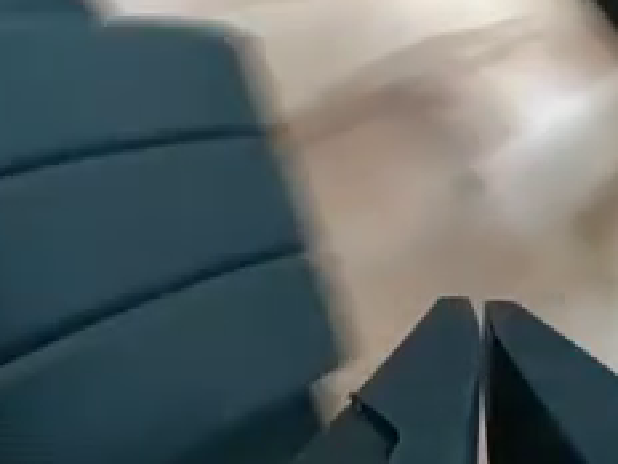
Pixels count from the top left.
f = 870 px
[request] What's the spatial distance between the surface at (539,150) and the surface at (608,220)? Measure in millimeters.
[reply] It comes to 48 mm.
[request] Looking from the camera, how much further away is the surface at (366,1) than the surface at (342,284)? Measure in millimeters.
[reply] Just about 116 mm.
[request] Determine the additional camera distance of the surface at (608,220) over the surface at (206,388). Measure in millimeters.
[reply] 270 mm behind.
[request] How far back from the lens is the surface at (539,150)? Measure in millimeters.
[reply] Roughly 397 mm.
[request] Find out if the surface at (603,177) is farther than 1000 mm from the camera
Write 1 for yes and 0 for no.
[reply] 0
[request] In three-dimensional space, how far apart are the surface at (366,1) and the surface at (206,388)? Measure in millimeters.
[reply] It comes to 265 mm.
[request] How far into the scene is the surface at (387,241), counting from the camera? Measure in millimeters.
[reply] 274 mm, roughly.
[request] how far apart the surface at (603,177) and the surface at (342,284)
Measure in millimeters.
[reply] Close to 236 mm.
